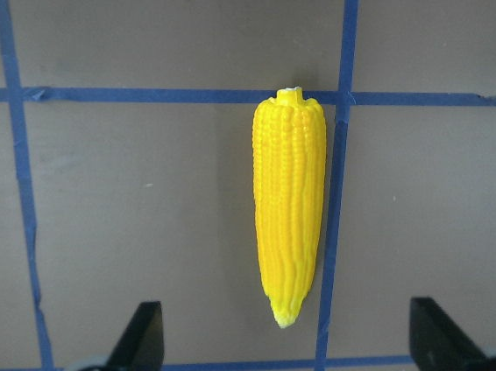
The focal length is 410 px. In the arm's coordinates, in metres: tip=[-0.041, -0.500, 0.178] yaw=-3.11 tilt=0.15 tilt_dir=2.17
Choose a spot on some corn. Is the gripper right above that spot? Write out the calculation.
Corn: pixel (288, 214)
Where the gripper would land: (256, 204)
Gap right in the image ~ 0.020 m
Gap up in the image ~ -0.004 m
Image right, in the arm's axes = (cos(yaw), sin(yaw)) = (cos(-3.11), sin(-3.11)) = (-1.000, -0.032)
Image up, in the arm's axes = (-sin(yaw), cos(yaw)) = (0.032, -1.000)
Move = gap right * image right + gap up * image up = 0.020 * (-1.000, -0.032) + (-0.004) * (0.032, -1.000) = (-0.020, 0.003) m
Goal = tip + move = (-0.041, -0.500) + (-0.020, 0.003) = (-0.061, -0.497) m
Length of the move = sqrt((-0.020)**2 + 0.003**2) = 0.02022 m
Lined up (within 0.02 m)? 0.02022 >= 0.02, so no
